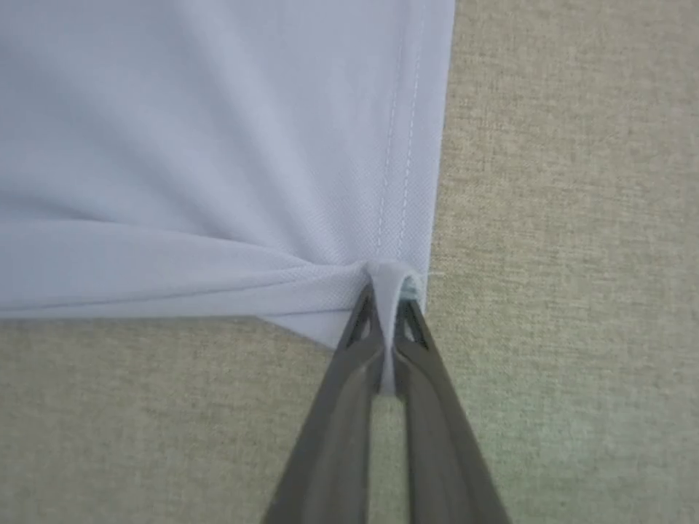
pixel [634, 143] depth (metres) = 0.11
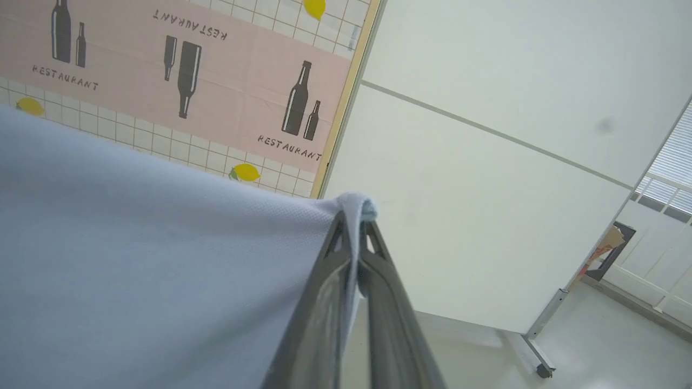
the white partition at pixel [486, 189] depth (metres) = 0.97
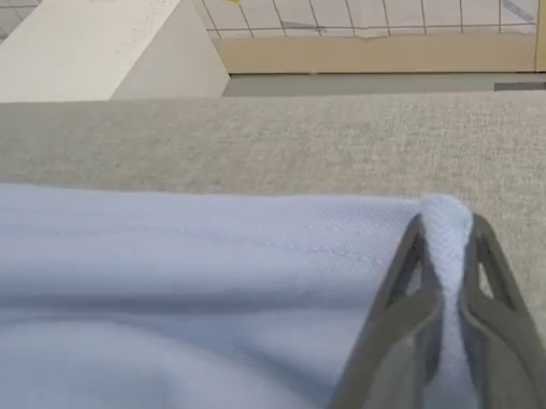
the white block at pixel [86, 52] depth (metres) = 0.72
